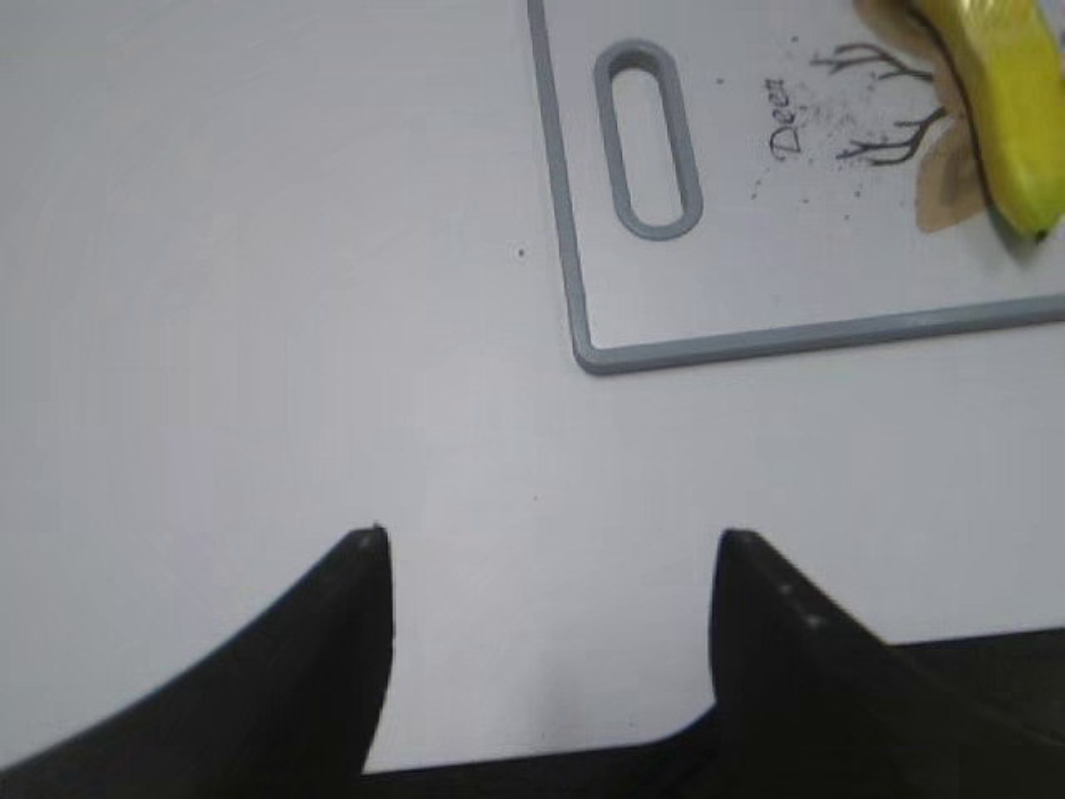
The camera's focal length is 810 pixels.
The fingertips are 209 millimeters off the work surface.
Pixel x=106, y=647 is 0 millimeters above the work surface.
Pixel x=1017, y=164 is 32 millimeters above the work surface.
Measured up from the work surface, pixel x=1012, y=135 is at 33 millimeters.
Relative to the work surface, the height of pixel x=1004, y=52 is 35 millimeters.
